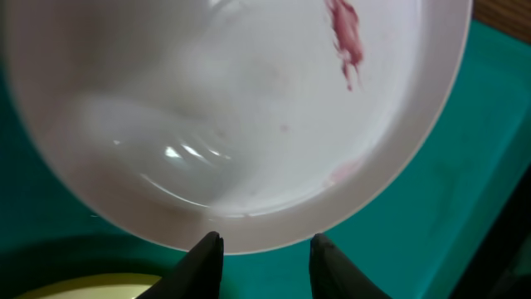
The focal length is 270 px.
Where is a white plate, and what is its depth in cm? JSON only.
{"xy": [250, 124], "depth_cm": 13.9}
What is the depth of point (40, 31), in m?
0.103
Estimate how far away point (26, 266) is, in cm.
13.6
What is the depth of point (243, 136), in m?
0.140
